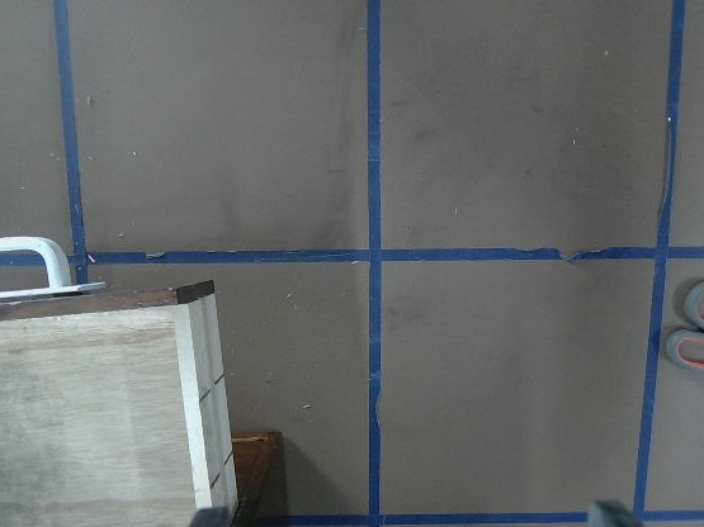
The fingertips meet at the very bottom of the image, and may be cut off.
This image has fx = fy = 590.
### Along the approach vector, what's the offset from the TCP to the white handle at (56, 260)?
180 mm

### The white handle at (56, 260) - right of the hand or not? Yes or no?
no

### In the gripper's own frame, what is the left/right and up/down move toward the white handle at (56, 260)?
187 mm left, 65 mm up

